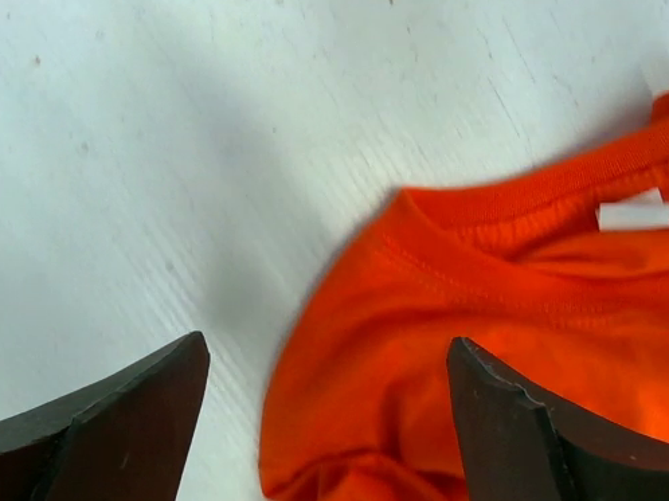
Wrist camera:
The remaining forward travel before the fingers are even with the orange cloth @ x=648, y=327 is 36 millimetres.
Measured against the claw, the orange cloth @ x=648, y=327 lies right.
